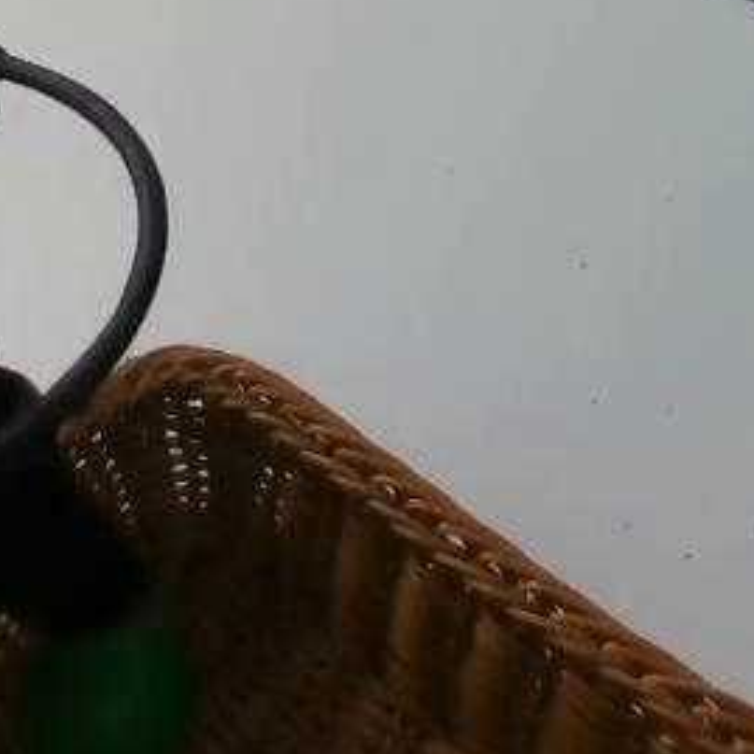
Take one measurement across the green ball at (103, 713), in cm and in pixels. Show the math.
Physical size: about 4.5 cm
Edges: (21, 733), (196, 691)
Size in the image = sqrt((196 - 21)^2 + (733 - 691)^2) = 180 px
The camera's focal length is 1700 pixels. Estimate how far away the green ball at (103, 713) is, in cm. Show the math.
Distance from the camera = focal length * physical size / size in the image = 1700 * 4.5 / 180 = 42.5 cm
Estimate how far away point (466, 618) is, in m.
0.420
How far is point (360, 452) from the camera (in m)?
0.425
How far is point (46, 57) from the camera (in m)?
0.594
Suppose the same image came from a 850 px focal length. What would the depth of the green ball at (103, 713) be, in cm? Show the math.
Distance from the camera = focal length * physical size / size in the image = 850 * 4.5 / 180 = 21.2 cm
